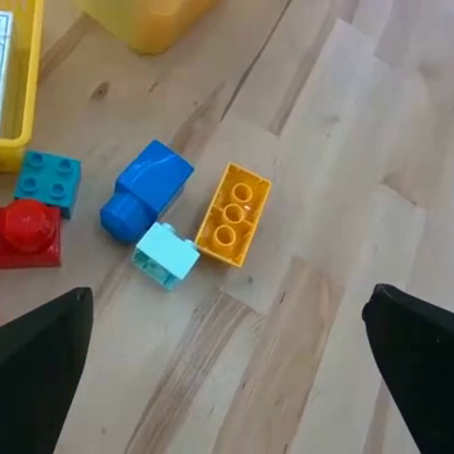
(1) If you trim the photo inward from its left edge, which gets cut off first, the yellow rectangular plastic brick at (x=233, y=213) or the blue brick at (x=49, y=180)? Answer in JSON.
Solution: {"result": "the blue brick"}
(2) Leave the leftmost of the two items and take the other. Which one gets taken, the yellow rectangular plastic brick at (x=233, y=213) or the blue brick at (x=49, y=180)? Answer in JSON.
Solution: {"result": "the yellow rectangular plastic brick"}
